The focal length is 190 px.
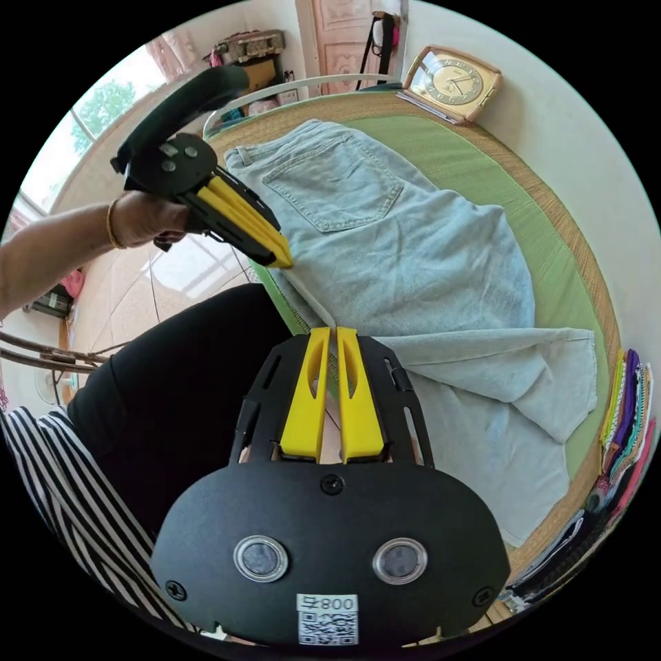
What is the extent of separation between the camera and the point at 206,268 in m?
0.907

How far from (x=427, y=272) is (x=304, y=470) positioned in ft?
0.906

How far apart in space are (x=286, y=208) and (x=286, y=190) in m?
0.048

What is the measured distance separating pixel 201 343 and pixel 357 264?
23.2cm

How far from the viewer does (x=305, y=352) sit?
0.096 metres

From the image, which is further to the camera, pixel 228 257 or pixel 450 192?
pixel 228 257

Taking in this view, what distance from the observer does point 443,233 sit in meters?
0.254

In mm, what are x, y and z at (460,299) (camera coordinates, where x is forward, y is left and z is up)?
(240, -183, 52)

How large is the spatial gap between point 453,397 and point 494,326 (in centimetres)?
12.8

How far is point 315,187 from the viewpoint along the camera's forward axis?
27.3cm

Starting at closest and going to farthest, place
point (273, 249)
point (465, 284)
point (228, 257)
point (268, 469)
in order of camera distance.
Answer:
point (268, 469) → point (273, 249) → point (465, 284) → point (228, 257)

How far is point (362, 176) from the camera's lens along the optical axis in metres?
0.278

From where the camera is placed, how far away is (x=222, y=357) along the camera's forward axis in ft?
0.735

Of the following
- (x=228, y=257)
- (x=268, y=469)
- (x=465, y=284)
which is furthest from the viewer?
(x=228, y=257)

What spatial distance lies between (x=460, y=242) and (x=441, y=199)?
0.309ft

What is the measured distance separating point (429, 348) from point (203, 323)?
298 mm

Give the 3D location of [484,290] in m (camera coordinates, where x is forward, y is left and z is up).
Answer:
(0.241, -0.235, 0.070)

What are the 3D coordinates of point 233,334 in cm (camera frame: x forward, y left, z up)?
(23.8, 13.5, 0.1)

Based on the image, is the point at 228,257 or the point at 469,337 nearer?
the point at 469,337

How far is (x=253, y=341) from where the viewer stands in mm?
248

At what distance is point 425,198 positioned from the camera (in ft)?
0.867

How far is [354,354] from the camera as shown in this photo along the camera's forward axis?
9.5 cm
